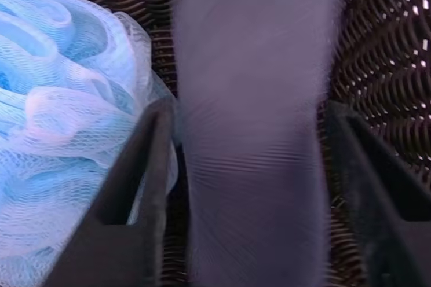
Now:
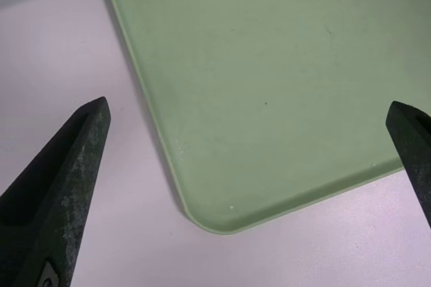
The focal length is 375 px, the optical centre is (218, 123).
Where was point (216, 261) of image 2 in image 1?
out of view
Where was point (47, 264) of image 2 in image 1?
on the gripper
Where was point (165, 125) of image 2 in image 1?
out of view
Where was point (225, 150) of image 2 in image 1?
out of view
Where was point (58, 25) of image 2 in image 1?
out of view
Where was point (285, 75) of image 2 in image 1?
out of view
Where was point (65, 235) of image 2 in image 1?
on the gripper
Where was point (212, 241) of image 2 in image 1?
out of view
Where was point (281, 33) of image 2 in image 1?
out of view
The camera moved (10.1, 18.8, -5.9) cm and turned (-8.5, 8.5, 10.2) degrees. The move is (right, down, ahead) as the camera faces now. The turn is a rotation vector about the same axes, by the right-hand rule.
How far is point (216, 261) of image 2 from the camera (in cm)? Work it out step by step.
Same point in image 1: out of view, so can't triangulate
Depth by eye: about 29.8 cm
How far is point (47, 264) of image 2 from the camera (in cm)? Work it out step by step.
Same point in image 1: it moves with the camera, so can't triangulate
Depth by eye: about 7.6 cm
